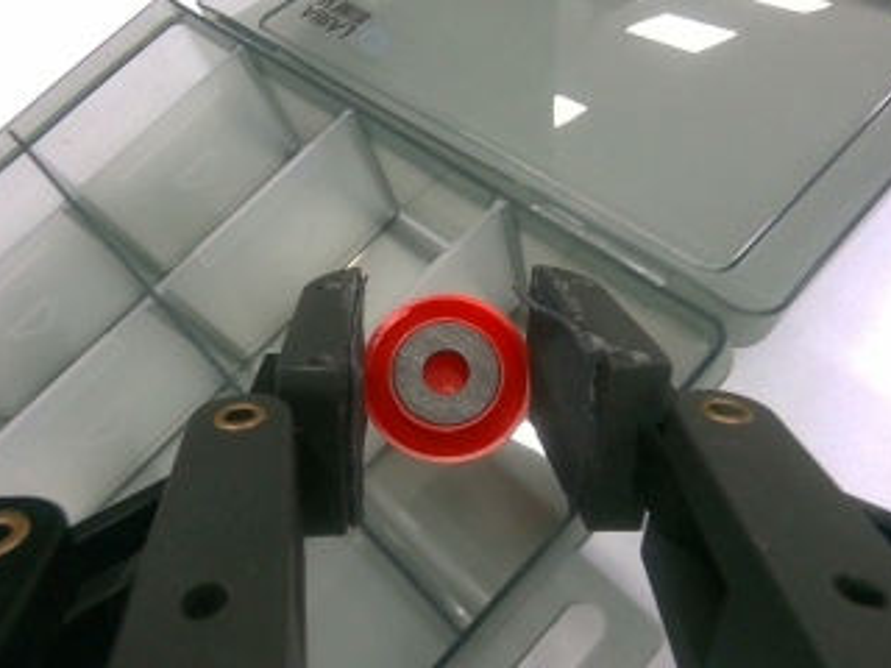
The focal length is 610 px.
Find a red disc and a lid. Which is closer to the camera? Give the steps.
Red disc: at (449, 424), depth: about 9.3 cm
Lid: at (672, 112), depth: about 17.0 cm
Comparison: 9.3 < 17.0
Closer: red disc
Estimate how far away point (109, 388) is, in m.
0.141
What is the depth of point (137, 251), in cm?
18.0
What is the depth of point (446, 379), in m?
0.094
